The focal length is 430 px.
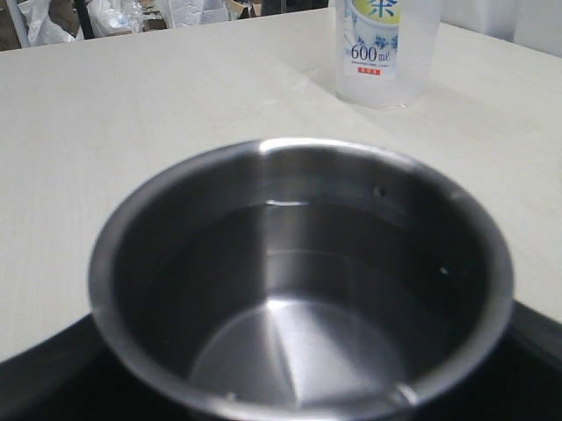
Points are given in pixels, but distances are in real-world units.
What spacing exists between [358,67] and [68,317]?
0.823ft

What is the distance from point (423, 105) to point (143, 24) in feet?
11.12

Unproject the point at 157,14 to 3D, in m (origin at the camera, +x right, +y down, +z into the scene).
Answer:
(-0.962, -1.390, 3.410)

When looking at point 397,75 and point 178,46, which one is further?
point 178,46

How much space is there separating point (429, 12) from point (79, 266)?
27.0 cm

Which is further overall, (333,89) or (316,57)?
(316,57)

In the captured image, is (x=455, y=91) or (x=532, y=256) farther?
(x=455, y=91)

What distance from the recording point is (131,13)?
333.3 cm

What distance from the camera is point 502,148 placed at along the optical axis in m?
0.28

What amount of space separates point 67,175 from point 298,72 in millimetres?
228

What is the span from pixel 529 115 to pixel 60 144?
13.09 inches

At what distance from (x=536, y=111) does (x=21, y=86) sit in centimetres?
42.7

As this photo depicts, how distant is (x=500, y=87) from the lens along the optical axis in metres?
0.36

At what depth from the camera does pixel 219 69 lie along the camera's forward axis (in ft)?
1.37

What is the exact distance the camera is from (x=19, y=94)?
14.82 inches

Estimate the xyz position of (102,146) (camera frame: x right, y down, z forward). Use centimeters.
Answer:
(-12.1, -3.1, 29.6)

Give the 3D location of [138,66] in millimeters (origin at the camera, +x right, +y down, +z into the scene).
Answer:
(-140, -124, 429)

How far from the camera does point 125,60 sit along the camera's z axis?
1.452 ft

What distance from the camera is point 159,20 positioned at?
10.954ft

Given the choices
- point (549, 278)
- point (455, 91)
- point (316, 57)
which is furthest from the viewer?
point (316, 57)

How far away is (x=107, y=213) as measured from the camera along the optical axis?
9.17 inches

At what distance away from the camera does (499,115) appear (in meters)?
0.32

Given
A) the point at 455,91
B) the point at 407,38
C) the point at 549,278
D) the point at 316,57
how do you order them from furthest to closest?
1. the point at 316,57
2. the point at 455,91
3. the point at 407,38
4. the point at 549,278
